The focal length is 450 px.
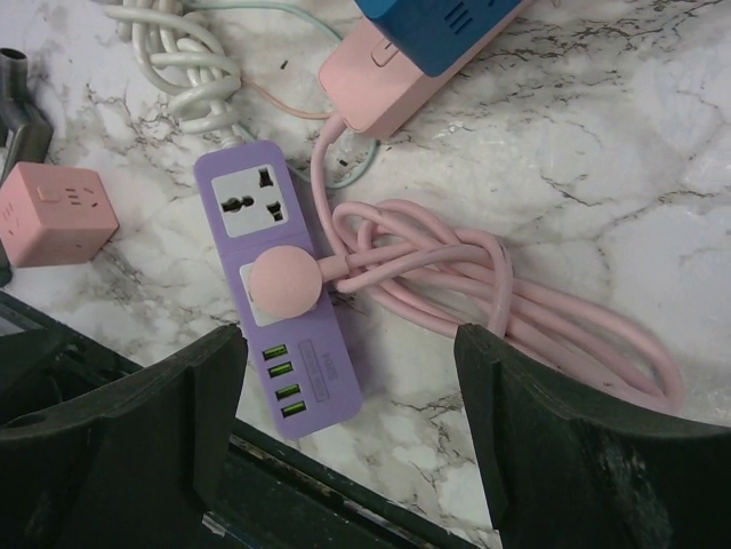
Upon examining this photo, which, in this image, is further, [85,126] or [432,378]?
[85,126]

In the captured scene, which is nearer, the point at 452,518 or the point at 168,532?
the point at 168,532

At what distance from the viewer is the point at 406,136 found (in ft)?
0.785

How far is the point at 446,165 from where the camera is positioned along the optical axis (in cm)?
23.0

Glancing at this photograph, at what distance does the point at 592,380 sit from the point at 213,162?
0.694ft

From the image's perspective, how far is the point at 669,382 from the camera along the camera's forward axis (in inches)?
7.26

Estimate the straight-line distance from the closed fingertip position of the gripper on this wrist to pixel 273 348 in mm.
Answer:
99

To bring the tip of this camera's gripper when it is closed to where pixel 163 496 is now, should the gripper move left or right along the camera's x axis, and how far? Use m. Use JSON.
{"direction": "left", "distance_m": 0.036}

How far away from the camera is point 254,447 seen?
32.4 cm

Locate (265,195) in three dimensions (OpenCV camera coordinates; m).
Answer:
(-0.056, -0.044, 0.242)

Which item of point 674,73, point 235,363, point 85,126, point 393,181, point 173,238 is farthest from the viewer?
point 85,126

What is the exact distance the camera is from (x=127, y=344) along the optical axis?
38.0 centimetres

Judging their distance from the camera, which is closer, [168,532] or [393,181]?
[168,532]

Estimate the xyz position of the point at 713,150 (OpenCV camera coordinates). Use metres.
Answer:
(0.137, -0.050, 0.176)

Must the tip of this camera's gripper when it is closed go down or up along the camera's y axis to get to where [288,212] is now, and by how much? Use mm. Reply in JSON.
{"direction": "up", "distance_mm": 55}

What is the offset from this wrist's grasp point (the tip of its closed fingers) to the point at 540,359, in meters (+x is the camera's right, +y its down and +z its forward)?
(0.082, 0.017, 0.049)

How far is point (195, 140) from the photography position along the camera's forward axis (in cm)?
31.7

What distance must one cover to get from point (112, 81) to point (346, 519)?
0.374m

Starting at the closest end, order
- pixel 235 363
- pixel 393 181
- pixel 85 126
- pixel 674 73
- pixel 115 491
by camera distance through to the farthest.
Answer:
pixel 115 491
pixel 235 363
pixel 674 73
pixel 393 181
pixel 85 126

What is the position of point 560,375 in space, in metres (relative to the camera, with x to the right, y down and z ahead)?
(0.042, 0.022, 0.098)

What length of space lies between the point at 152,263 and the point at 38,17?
0.850 feet

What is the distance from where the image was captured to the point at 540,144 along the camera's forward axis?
0.208m

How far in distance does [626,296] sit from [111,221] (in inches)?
14.60

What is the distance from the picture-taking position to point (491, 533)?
9.33 inches

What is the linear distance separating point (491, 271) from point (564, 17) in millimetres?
117

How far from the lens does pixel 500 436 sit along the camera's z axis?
4.13 inches
